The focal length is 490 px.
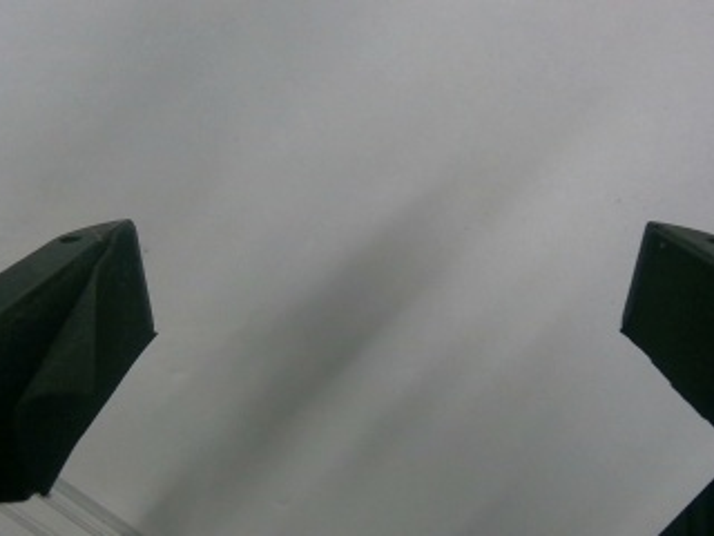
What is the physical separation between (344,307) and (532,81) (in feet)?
0.307

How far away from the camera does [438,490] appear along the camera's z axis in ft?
0.546

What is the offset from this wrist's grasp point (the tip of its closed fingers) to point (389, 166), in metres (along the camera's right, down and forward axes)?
(0.003, -0.027, 0.045)

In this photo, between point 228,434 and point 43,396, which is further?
point 228,434

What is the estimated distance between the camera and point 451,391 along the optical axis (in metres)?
0.163

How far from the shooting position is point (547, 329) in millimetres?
163

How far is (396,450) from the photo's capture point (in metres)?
0.164

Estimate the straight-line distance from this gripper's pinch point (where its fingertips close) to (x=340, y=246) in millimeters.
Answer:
49

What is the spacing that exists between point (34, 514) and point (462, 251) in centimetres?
16.2

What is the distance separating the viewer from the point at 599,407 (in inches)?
6.59

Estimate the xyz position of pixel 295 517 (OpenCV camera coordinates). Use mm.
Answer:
(-21, 84, 164)

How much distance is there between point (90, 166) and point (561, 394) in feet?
0.555

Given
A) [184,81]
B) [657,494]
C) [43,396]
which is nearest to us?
[43,396]

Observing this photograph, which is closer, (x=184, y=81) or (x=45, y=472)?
(x=45, y=472)

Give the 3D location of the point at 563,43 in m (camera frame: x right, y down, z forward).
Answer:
(0.066, -0.071, 0.152)

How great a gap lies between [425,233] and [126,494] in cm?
12.9

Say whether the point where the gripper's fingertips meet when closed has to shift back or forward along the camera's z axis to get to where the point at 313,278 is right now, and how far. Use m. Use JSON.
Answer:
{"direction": "forward", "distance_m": 0.048}

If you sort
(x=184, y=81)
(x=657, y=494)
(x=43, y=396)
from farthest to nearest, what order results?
1. (x=657, y=494)
2. (x=184, y=81)
3. (x=43, y=396)

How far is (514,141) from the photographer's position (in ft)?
0.507

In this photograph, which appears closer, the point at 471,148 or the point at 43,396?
the point at 43,396

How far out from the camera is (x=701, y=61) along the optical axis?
156mm

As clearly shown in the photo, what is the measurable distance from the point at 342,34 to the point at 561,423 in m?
0.148

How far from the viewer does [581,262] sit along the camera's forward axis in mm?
161

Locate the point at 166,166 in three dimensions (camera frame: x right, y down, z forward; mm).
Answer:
(-58, -31, 148)

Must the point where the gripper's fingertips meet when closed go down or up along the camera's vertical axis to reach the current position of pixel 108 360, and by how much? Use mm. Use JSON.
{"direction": "down", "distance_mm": 19}

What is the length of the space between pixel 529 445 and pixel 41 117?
0.188 m

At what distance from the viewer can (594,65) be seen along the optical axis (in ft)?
0.503
